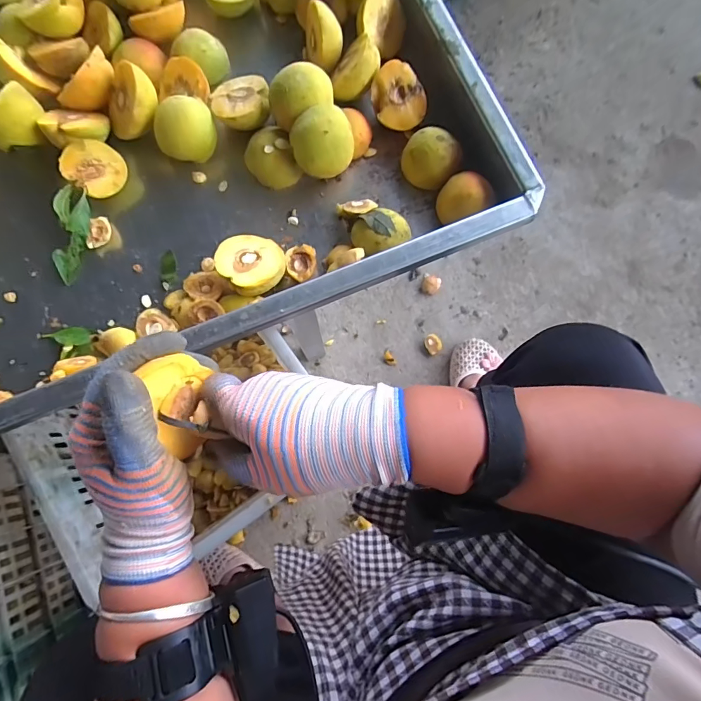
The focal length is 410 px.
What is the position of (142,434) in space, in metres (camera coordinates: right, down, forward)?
(-0.119, 0.048, 0.237)

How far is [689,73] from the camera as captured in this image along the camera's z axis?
0.942m

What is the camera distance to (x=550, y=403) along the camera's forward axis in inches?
9.87

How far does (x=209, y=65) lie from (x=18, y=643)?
738mm

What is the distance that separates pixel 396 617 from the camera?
1.220 feet

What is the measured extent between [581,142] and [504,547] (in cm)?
92.5

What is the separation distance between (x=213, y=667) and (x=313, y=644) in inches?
6.39

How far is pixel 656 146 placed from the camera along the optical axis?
94.0 centimetres

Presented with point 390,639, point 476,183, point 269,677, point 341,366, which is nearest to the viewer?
point 269,677

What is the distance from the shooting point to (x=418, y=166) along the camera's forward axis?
0.428 m

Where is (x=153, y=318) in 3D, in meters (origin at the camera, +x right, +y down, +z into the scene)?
(-0.192, -0.031, 0.404)

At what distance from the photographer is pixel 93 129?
416 millimetres

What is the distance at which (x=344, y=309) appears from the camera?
85.3 cm

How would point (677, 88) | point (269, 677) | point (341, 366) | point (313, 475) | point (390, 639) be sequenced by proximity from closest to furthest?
point (313, 475)
point (269, 677)
point (390, 639)
point (341, 366)
point (677, 88)

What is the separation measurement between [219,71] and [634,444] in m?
0.523

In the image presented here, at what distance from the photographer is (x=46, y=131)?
406 mm

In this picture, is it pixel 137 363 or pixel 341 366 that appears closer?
pixel 137 363

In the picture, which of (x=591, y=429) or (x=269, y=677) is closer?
(x=591, y=429)

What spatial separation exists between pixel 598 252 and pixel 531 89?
404 millimetres

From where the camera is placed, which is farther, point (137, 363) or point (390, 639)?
point (390, 639)

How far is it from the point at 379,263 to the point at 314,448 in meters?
0.195

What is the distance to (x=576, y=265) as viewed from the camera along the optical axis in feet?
2.954

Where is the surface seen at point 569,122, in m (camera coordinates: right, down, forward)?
(0.493, -0.513, 0.932)
